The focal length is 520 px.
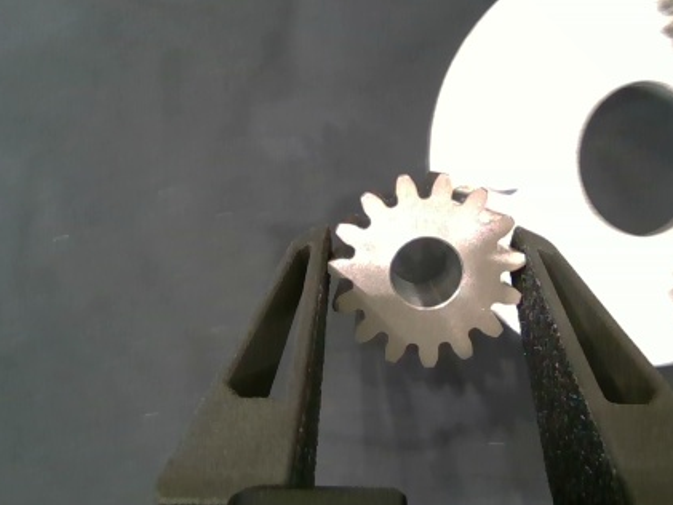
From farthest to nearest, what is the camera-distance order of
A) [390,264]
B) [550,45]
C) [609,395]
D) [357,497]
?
1. [550,45]
2. [390,264]
3. [609,395]
4. [357,497]

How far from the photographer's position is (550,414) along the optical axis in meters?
0.090

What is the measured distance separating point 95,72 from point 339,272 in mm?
118

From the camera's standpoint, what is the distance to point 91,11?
171mm

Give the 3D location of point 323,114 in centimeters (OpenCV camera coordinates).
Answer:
(-0.4, -4.6, 17.3)

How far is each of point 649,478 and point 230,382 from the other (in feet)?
0.195

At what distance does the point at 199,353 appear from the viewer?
176 mm

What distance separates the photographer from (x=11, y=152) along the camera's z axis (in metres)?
0.173

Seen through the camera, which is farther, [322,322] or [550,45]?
[550,45]

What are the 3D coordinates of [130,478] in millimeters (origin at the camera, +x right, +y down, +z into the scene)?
(-69, 76, 178)

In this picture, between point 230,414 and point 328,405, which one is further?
point 328,405

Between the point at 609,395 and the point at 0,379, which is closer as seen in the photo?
the point at 609,395

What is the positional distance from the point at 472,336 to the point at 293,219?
7.3 cm

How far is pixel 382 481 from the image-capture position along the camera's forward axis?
0.587ft

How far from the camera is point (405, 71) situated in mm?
172

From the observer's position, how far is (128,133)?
173 mm

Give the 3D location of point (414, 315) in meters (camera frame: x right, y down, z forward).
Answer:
(0.016, 0.013, 0.106)

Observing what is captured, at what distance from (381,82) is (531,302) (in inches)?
3.94

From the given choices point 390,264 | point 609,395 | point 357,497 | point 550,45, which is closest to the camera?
point 357,497

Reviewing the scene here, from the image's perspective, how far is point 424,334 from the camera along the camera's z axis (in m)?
0.106

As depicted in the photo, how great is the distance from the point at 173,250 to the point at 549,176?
0.413ft

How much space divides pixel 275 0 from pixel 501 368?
0.145 metres

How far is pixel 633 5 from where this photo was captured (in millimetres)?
159
